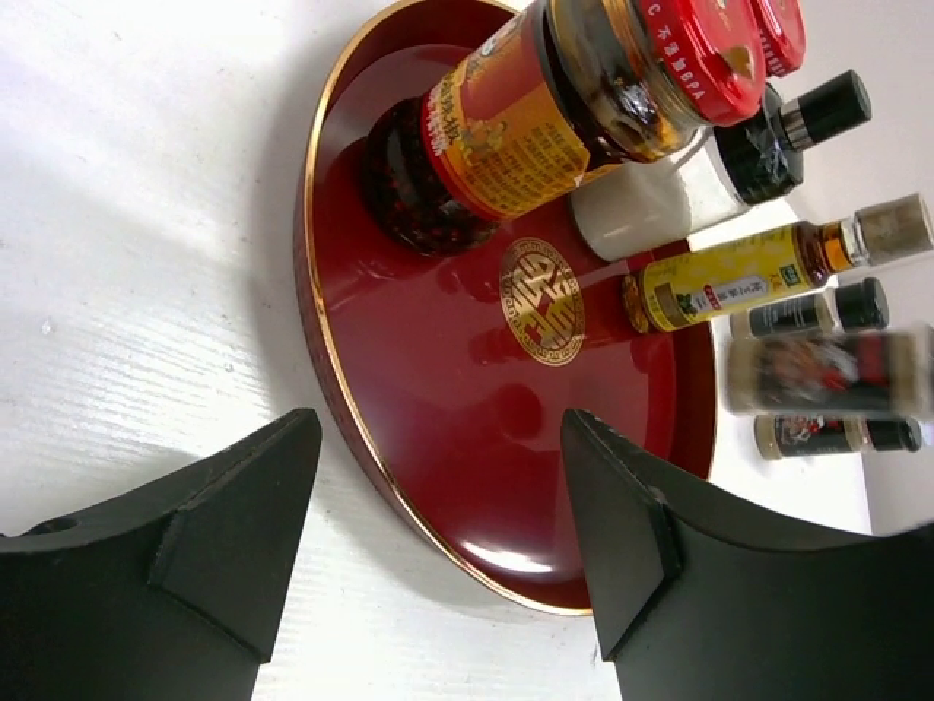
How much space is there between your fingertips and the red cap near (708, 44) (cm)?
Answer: 11.6 cm
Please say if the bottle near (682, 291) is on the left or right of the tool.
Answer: right
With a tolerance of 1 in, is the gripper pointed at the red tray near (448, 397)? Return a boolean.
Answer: false
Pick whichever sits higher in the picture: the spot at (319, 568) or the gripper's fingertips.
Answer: the gripper's fingertips
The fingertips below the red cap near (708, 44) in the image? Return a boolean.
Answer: true
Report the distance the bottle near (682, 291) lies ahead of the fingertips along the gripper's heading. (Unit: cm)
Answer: 15.6 cm
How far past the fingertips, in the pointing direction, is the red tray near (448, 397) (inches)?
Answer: 2.3 in
